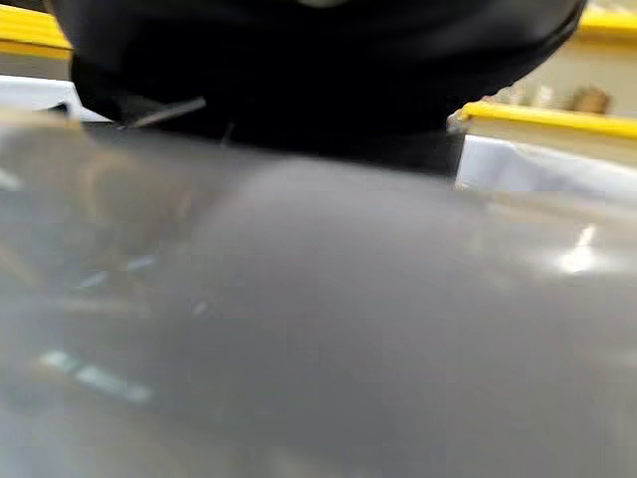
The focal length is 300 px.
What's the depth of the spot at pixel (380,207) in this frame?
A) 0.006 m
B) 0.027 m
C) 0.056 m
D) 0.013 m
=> C
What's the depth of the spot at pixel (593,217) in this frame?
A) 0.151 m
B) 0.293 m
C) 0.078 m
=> C
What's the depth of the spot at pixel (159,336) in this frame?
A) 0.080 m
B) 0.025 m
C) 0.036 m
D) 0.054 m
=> A
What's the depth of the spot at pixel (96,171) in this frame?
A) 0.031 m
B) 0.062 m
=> B
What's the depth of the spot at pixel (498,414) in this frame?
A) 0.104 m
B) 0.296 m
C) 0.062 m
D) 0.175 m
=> A
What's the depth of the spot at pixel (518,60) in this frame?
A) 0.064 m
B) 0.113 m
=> A
